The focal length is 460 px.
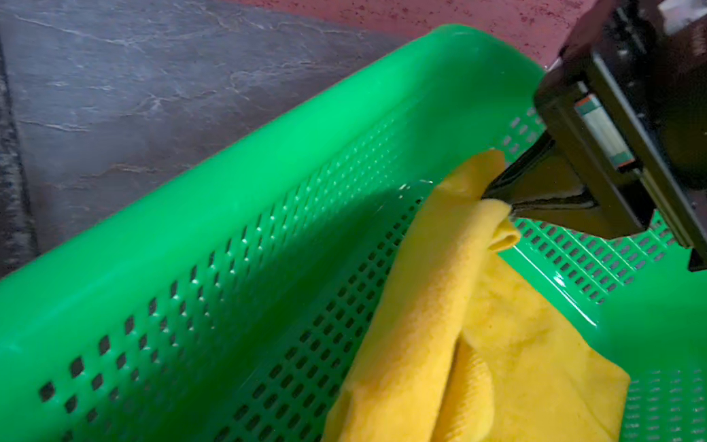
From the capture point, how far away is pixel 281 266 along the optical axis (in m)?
0.19

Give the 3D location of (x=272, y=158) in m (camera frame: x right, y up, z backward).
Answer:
(-0.026, 0.019, -0.157)

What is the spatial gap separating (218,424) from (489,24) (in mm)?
509

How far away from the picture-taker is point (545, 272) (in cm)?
31.3

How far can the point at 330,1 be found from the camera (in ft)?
1.45

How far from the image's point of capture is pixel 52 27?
11.19 inches

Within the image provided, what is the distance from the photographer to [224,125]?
29.9 centimetres

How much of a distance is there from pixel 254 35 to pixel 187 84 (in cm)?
8.4

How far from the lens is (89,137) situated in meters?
0.25

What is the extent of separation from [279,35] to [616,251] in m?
0.29

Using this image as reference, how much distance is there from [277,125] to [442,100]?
14.7cm

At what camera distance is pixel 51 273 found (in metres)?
0.11

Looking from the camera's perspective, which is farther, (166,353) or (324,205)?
(324,205)

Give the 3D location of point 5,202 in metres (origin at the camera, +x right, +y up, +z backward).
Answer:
(-0.135, 0.006, -0.188)

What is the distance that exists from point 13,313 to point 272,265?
0.09 m

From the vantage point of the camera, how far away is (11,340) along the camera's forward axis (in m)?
0.10

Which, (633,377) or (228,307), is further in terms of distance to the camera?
(633,377)

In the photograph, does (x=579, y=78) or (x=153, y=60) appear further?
(x=153, y=60)

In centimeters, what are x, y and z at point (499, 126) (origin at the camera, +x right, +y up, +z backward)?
(10.2, 6.0, -31.9)

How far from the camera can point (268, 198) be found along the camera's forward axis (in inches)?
6.30

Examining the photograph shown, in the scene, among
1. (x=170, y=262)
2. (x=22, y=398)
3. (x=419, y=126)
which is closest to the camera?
(x=22, y=398)

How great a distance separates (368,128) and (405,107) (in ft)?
0.13

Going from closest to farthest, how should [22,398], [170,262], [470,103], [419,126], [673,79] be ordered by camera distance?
[22,398]
[170,262]
[673,79]
[419,126]
[470,103]
